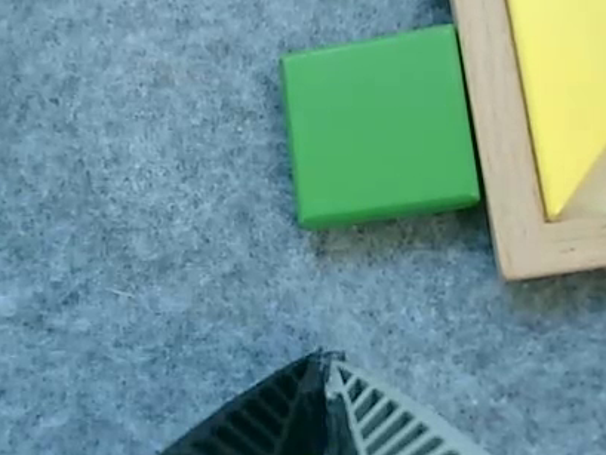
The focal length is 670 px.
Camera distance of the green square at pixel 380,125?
12.4 centimetres

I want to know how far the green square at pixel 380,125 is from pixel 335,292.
3.3 centimetres

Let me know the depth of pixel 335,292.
13.1 centimetres

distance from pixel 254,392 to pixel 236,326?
2.4 centimetres

